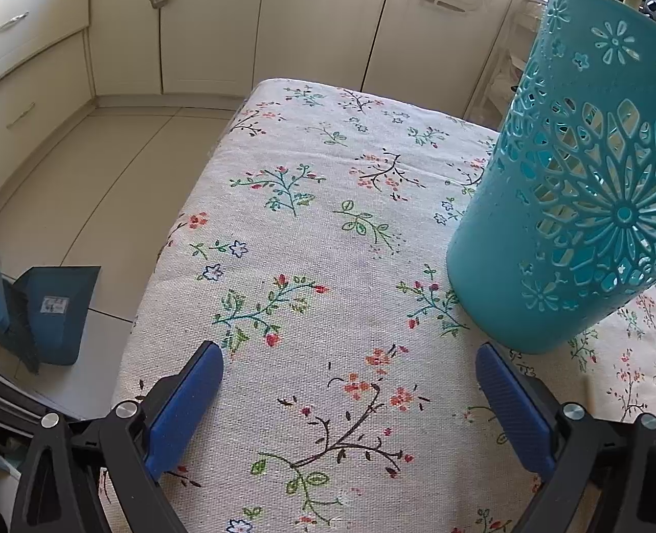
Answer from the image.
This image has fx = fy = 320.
What's the depth of the point at (224,491) in this frame (cm)? Return JSON.
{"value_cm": 8.6}

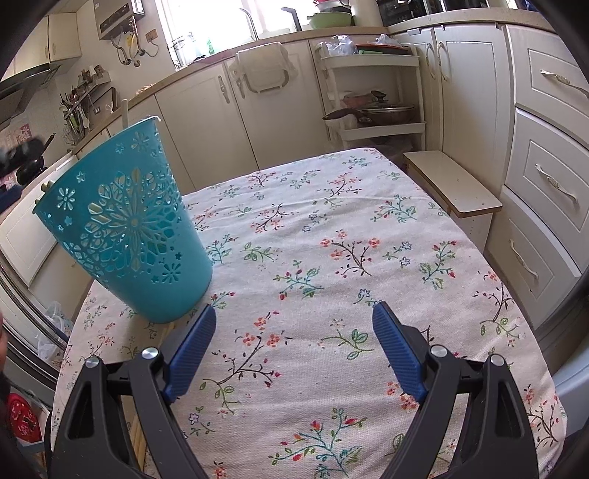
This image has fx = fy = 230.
What's the depth of the point at (126,143) in this frame (cm)? Return JSON.
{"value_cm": 10.1}

